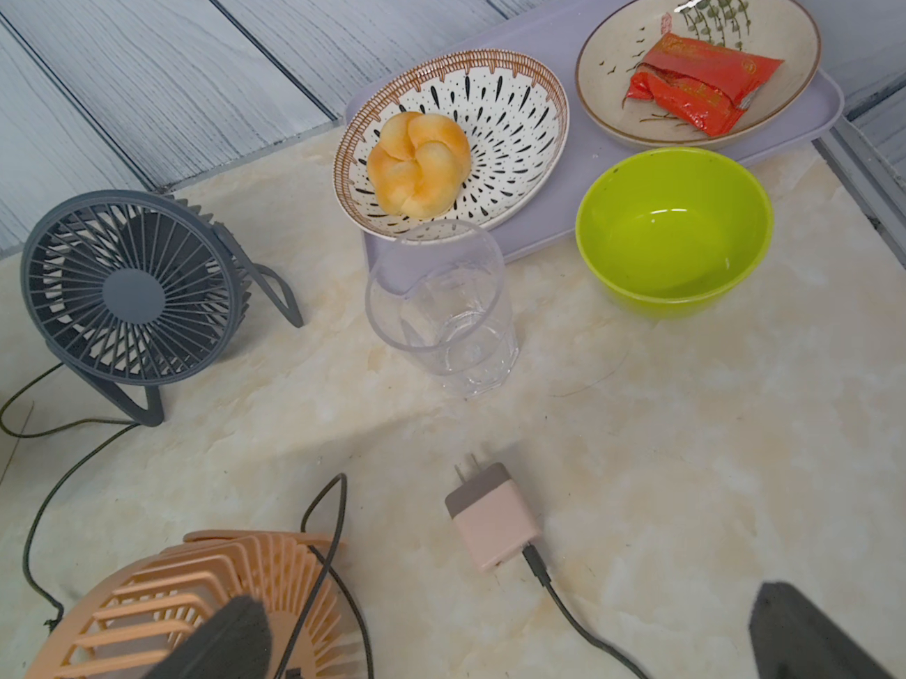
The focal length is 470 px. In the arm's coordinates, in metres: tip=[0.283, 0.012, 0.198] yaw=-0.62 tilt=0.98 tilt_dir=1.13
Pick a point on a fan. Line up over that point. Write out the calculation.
Fan: at (134, 271)
Spot straight below the gripper: (577, 606)
Gap right in the image ≈ -0.275 m
Gap up in the image ≈ 0.184 m
Image right, in the arm's axes = (cos(yaw), sin(yaw)) = (cos(-0.62), sin(-0.62)) = (0.814, -0.581)
Image up, in the arm's axes = (-sin(yaw), cos(yaw)) = (0.581, 0.814)
Move = gap right × image right + gap up × image up = -0.275 × (0.814, -0.581) + 0.184 × (0.581, 0.814) = (-0.117, 0.310) m
Goal = tip + move = (0.283, 0.012) + (-0.117, 0.310) = (0.166, 0.322) m
Distance to move = √((-0.117)² + 0.310²) = 0.331 m
Lined up before moving (within 0.02 m)? 0.331 ≥ 0.02, so no
